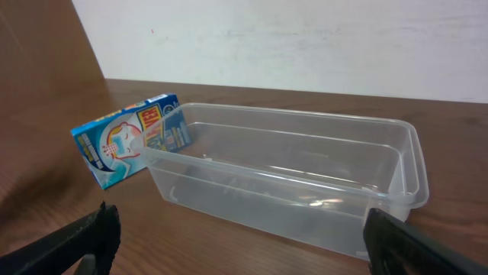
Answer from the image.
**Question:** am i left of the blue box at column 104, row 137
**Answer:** No

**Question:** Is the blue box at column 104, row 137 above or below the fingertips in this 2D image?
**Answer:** Above

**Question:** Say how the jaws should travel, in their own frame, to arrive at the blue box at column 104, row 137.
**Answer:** 21.2 centimetres to the left / 8.5 centimetres down / 26.7 centimetres forward

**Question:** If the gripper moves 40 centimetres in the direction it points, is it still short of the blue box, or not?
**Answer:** No

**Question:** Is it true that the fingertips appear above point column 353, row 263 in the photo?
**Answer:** Yes

